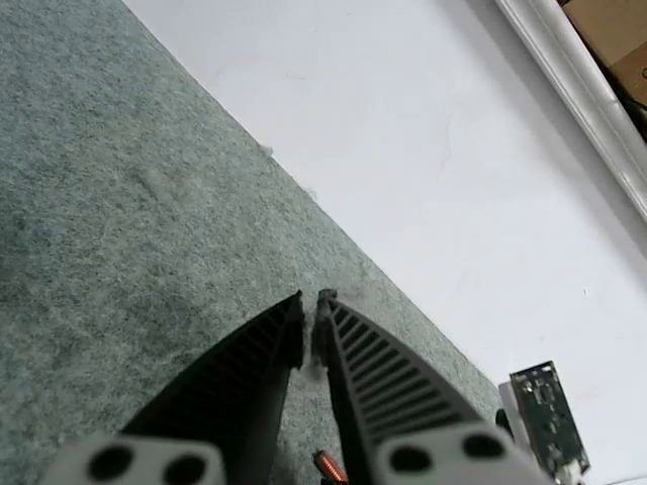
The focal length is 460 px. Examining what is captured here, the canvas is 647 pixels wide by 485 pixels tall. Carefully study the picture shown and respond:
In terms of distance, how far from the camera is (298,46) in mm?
407

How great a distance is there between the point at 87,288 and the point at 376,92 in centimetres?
29.9

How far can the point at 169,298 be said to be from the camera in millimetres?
258

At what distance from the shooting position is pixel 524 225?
461mm

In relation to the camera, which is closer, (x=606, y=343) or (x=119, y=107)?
(x=119, y=107)

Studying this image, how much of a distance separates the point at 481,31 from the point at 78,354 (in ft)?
1.238

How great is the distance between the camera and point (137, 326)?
9.16 inches

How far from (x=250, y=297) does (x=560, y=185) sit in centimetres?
31.7

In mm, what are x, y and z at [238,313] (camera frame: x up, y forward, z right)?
(-46, 293, -54)

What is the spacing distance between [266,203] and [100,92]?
0.494 feet

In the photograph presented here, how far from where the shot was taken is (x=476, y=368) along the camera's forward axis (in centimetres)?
55.7

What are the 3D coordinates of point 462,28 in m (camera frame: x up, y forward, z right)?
(0.180, 0.384, 0.117)

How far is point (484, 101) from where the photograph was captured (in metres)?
0.408

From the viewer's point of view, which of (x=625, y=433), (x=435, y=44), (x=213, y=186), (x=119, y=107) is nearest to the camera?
(x=119, y=107)

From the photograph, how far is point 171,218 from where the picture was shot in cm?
29.6

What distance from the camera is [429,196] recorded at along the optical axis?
1.505 feet

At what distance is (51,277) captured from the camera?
8.37 inches

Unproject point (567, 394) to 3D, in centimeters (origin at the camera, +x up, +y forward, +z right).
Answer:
(-18.8, 56.5, 30.3)

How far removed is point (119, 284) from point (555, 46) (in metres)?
0.371

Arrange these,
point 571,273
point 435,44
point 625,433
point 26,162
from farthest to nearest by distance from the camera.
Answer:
point 625,433, point 571,273, point 435,44, point 26,162

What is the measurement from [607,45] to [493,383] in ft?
1.286

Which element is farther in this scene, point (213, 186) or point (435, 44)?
point (435, 44)
